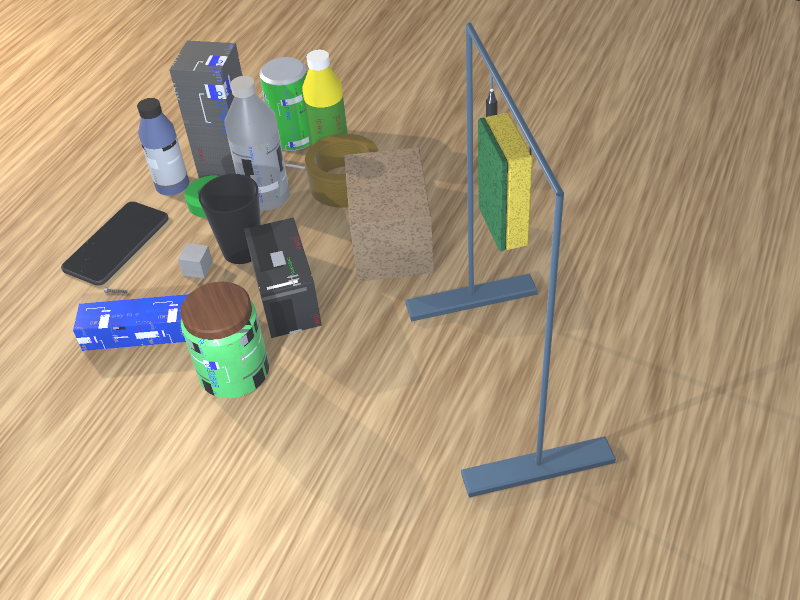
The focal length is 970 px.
### Quick one: depth of the spot at pixel (334, 163)? (Unit: m) Round it. Digits only.
1.4

### Distance of the jar near (224, 339) from the lens? (Unit: m) Round it. Digits only.
1.0

### From where this photo was taken, how far away is the phone near (114, 243)? (Unit: m) Round it. Digits only.
1.3

### depth check: the sponge near (504, 181) beyond the bottle near (161, 149)? Yes or no?
no

